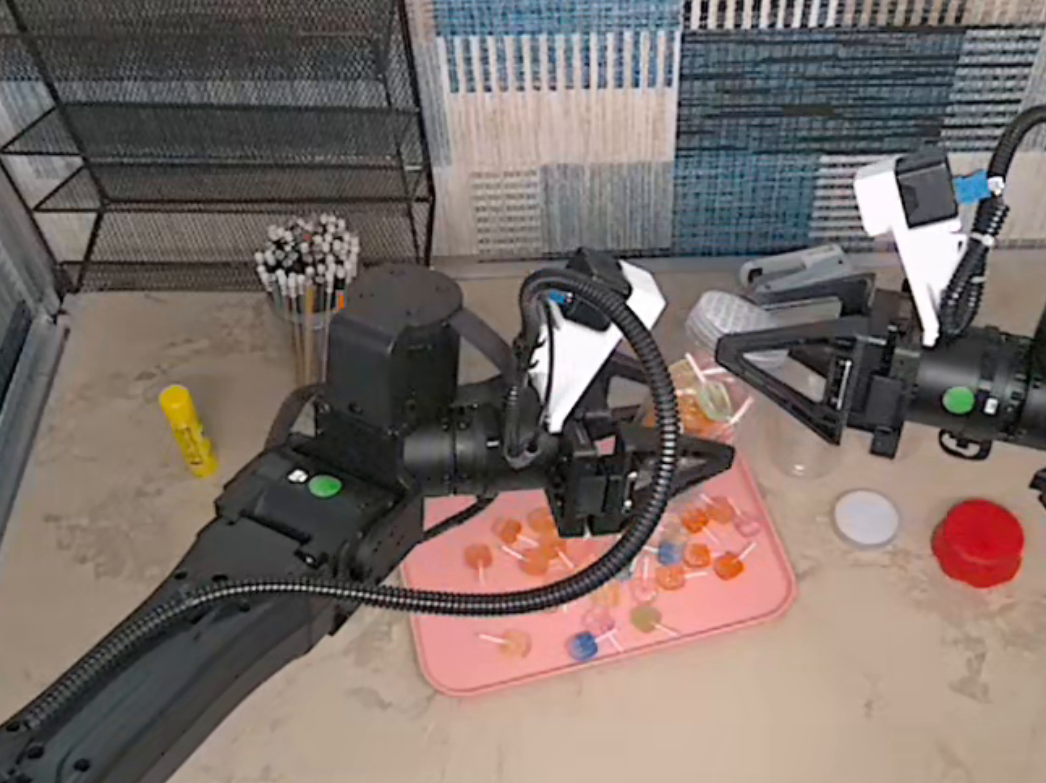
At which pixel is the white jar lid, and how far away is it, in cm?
(867, 516), 103.7 cm
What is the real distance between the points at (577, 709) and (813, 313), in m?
0.41
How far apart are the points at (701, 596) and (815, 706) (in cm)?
12.3
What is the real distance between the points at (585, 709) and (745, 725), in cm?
12.3
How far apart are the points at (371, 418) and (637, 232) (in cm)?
69.6
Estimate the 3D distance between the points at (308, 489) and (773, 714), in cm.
48.4
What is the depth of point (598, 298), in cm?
52.7
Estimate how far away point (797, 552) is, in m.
1.02
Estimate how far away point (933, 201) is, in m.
0.60
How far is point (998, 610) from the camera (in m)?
0.99
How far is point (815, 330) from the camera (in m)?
0.62
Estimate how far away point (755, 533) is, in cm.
103.8
